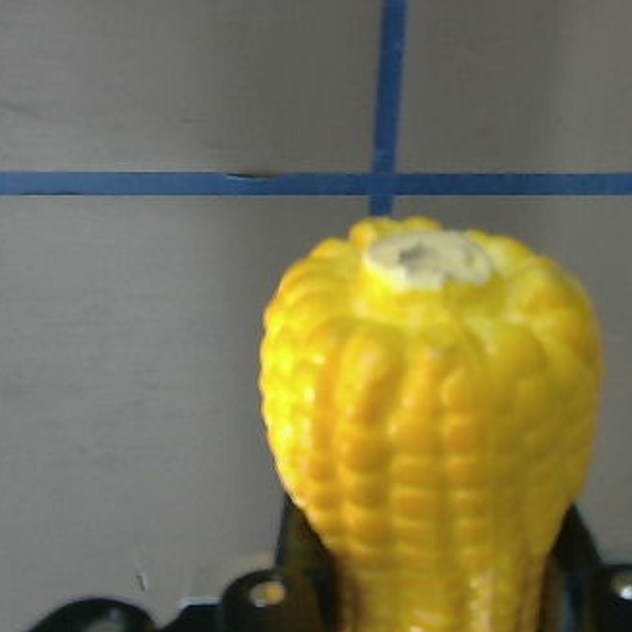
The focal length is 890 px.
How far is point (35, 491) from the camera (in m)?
0.40
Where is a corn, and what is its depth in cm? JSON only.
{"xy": [430, 354], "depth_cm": 11.6}
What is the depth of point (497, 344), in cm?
11.9
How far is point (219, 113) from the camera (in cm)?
35.3
